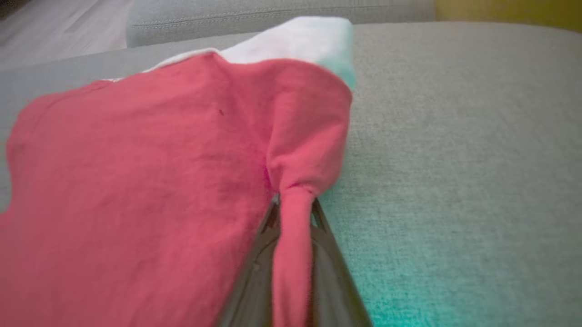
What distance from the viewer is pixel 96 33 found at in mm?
1131

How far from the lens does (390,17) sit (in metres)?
0.35

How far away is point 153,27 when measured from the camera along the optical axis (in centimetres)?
37.5

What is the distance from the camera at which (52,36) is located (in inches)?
46.78

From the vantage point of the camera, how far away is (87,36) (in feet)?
3.69

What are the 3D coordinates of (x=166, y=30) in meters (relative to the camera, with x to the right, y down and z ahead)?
(-0.213, -0.259, 0.374)

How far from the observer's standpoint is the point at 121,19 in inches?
46.59

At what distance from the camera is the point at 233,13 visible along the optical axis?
35.8cm

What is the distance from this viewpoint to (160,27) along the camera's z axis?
0.37 m

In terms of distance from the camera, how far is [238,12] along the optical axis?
1.172 feet
